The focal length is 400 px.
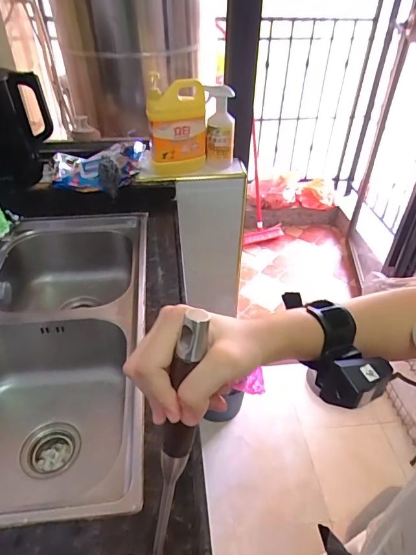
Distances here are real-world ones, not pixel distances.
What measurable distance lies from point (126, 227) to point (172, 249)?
0.189 metres

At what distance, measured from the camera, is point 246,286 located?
7.007ft

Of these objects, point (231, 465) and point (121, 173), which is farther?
point (231, 465)

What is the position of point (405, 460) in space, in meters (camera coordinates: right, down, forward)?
(0.666, 0.614, 1.339)

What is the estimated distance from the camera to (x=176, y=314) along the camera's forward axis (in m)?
0.277

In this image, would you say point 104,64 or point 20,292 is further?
point 104,64

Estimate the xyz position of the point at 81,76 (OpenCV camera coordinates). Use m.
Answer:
(-0.442, -0.699, 1.386)

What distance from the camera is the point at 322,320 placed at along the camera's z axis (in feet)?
1.102

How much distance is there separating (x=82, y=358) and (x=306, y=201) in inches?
80.38

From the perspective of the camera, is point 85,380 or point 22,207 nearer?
point 85,380

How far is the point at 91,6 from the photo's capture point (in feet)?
3.877

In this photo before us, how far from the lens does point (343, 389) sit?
300mm

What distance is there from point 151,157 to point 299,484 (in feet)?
3.628

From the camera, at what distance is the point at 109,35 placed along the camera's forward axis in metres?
1.239

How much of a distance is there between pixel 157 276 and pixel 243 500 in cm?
82.6

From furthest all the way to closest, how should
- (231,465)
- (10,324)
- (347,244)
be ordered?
(347,244) > (231,465) > (10,324)

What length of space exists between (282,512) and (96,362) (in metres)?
0.813

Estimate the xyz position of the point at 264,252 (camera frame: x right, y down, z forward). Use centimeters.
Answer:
(33.4, -14.9, 237.3)

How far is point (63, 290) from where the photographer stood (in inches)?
42.58

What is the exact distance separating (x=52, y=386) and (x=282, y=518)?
838 millimetres

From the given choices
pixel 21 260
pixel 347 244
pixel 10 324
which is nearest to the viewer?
pixel 10 324

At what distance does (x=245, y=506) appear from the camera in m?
1.226

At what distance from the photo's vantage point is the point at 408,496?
28.2 cm
